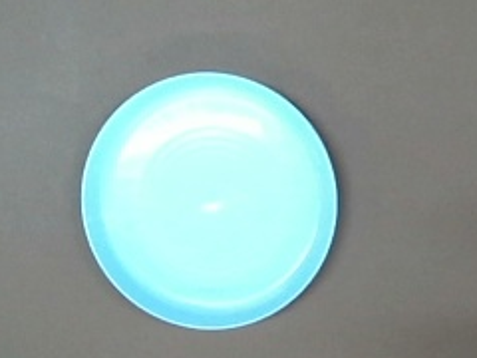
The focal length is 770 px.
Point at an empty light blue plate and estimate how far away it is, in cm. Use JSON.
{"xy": [209, 197], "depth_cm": 57.1}
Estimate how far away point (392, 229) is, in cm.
57.8
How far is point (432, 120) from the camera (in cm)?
56.8
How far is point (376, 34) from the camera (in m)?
0.56
